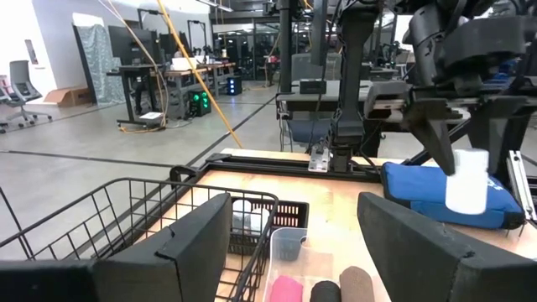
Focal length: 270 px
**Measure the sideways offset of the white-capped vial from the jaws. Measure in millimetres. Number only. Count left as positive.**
-181

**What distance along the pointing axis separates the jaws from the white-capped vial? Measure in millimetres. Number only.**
143

